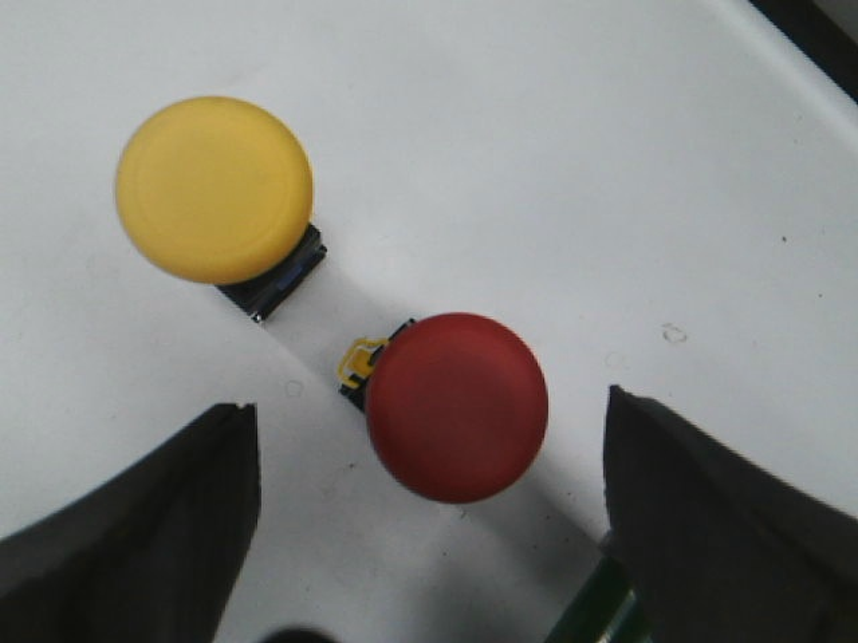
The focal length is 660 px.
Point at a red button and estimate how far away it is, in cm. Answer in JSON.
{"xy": [457, 395], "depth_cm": 13.6}
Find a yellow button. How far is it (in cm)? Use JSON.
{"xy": [212, 177], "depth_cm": 13.3}
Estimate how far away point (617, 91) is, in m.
0.238
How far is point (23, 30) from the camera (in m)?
0.205
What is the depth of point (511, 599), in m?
0.204
